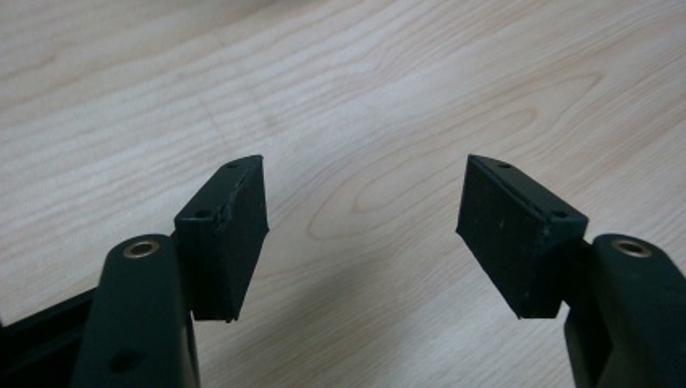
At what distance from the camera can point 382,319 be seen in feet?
0.448

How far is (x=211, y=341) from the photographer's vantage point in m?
0.129

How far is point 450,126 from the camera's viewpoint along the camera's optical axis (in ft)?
0.545

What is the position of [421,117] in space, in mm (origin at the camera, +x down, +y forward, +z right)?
(-37, 166, 37)

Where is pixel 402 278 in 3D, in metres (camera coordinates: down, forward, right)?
(0.034, 0.142, 0.024)

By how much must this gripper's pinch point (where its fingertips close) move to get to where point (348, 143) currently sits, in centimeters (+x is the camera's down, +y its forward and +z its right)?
(-1.8, 5.1, -0.2)

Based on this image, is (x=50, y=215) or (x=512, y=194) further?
(x=50, y=215)

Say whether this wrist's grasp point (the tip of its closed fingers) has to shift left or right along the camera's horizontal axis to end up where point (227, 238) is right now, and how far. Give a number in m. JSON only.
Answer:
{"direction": "left", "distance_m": 0.031}

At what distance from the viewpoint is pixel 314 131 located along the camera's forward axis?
6.26 inches

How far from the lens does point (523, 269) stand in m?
0.080

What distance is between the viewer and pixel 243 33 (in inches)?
6.79

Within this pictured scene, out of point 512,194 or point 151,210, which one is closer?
point 512,194

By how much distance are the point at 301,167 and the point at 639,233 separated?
0.511 ft

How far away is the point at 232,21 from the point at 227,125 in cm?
5.8

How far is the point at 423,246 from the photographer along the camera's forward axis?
0.147 m

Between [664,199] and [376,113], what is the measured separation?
142 mm

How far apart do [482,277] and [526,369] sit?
0.038 m

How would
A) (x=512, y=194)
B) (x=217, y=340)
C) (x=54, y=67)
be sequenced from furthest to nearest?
(x=54, y=67)
(x=217, y=340)
(x=512, y=194)

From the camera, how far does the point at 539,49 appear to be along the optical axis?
0.186m

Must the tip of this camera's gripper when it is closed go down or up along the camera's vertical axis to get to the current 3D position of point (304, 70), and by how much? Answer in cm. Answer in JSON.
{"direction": "up", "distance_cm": 5.5}

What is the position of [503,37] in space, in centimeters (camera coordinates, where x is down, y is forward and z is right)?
(-8.4, 18.6, 8.6)

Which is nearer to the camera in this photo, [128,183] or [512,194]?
[512,194]

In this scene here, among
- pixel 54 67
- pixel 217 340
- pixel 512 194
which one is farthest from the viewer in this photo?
pixel 54 67

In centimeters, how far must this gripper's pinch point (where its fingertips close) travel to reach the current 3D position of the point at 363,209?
4.4

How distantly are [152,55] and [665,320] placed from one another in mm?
197

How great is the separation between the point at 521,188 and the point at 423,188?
0.233ft

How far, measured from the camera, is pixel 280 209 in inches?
5.77
